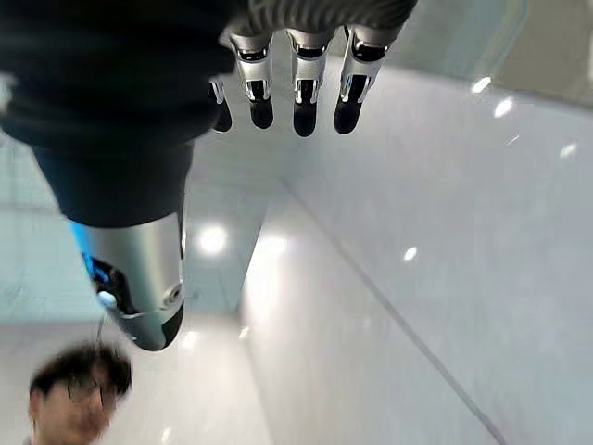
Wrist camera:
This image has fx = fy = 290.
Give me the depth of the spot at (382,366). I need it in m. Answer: 0.645 metres
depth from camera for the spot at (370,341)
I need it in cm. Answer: 68.6 centimetres
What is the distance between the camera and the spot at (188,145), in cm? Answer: 5.6 centimetres
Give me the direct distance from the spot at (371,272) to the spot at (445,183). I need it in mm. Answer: 258 millimetres
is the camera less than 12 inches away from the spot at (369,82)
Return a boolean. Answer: True
